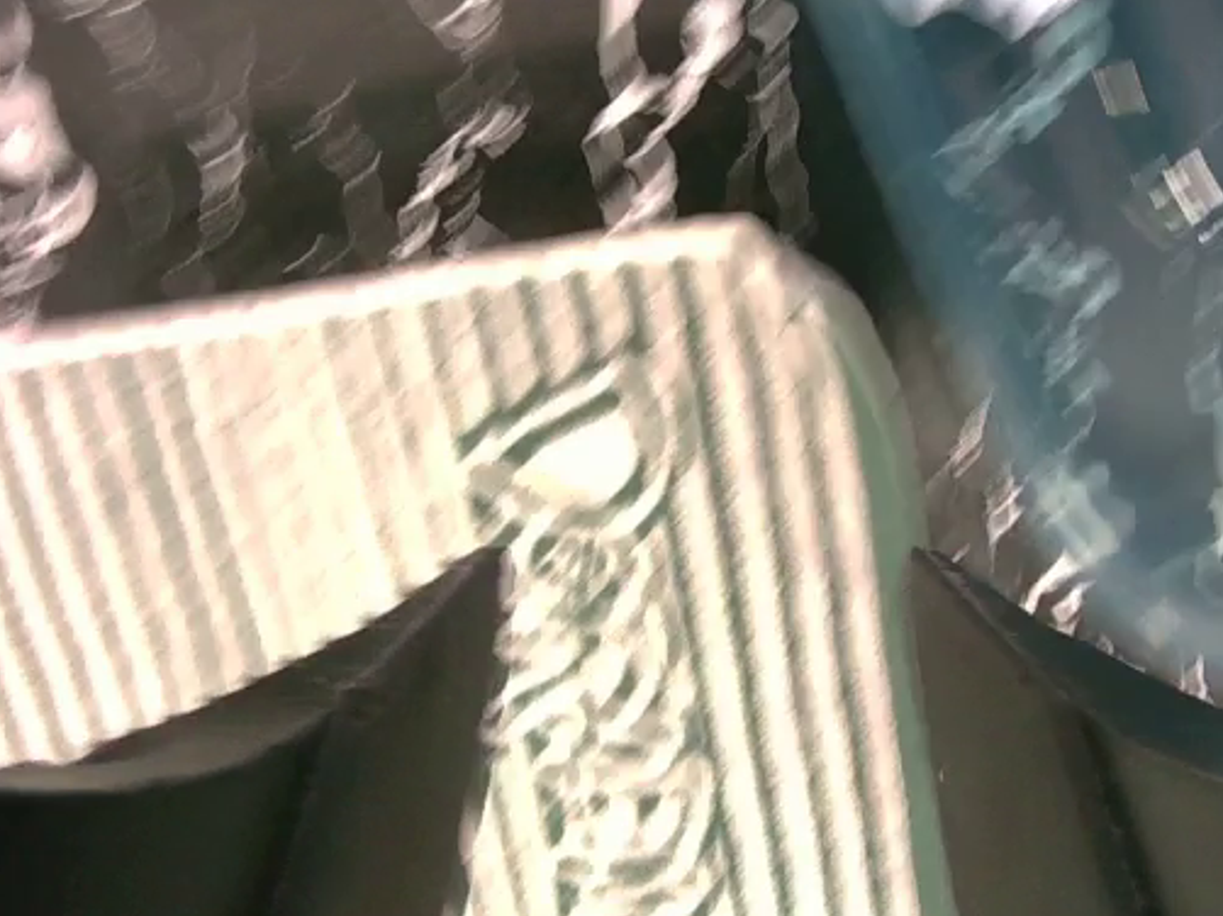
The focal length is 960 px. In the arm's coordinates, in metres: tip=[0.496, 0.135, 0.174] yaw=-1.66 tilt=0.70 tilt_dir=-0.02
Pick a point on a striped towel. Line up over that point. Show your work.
Striped towel: pixel (179, 498)
Going straight down, the gripper lands at: (743, 420)
Offset right in the image ≈ -0.193 m
Offset up in the image ≈ -0.025 m
Image right, in the arm's axes = (cos(yaw), sin(yaw)) = (cos(-1.66), sin(-1.66)) = (-0.089, -0.996)
Image up, in the arm's axes = (-sin(yaw), cos(yaw)) = (0.996, -0.089)
Move = offset right · image right + offset up · image up = -0.193 · (-0.089, -0.996) + (-0.025) · (0.996, -0.089) = (-0.008, 0.194) m
Target = tip + move = (0.496, 0.135) + (-0.008, 0.194) = (0.488, 0.329) m
Length of the move = √((-0.008)² + 0.194²) = 0.194 m
Lined up before moving (within 0.02 m)? 0.194 ≥ 0.02, so no
